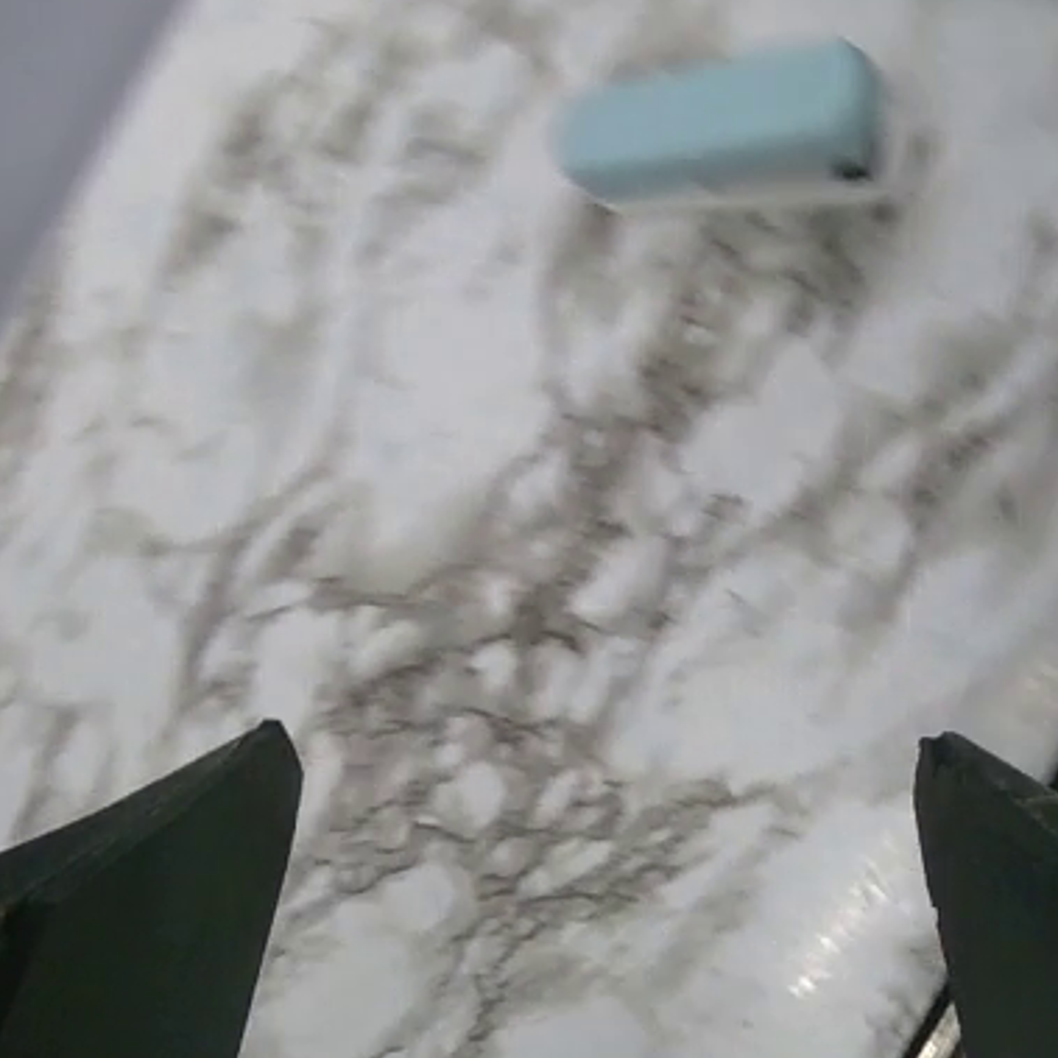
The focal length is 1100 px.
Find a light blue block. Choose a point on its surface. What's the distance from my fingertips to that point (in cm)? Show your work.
Where the fingertips would meet: at (602, 757), depth ≈ 14.9 cm
Light blue block: at (724, 127), depth ≈ 30.5 cm
Forward = object depth - fingertip depth = 30.5 - 14.9 = 15.6 cm
Right of the fingertips ≈ 2.7 cm
Down from the fingertips ≈ -15.7 cm
Straight-line distance = √(forward² + right² + down²) = √(15.6² + 2.7² + (-15.7)²) = 22.3 cm
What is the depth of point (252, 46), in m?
0.455
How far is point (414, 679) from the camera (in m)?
0.396
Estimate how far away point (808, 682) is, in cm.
33.1
